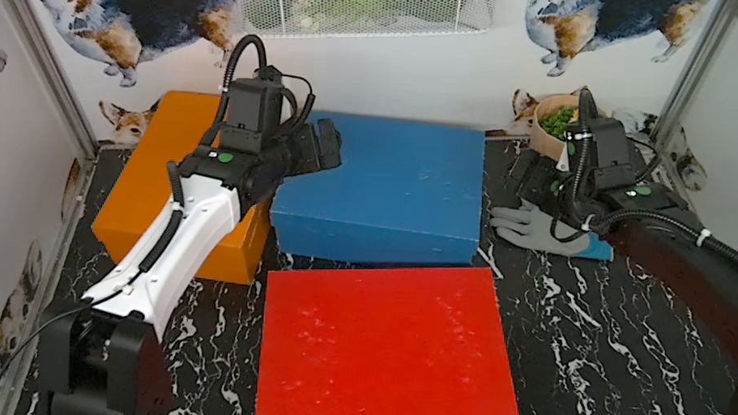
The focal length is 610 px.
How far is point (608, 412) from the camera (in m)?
0.887
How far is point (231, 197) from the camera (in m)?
0.609
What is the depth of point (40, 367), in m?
0.490
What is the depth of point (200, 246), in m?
0.577
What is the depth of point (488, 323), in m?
0.851
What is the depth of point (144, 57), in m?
1.121
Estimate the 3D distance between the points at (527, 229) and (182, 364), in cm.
61.7
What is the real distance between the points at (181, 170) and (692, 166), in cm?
102.0
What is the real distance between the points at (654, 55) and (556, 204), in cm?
55.1
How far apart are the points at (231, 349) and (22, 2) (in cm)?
66.0
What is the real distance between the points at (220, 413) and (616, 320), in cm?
63.8
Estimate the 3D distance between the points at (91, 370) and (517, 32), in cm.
90.2
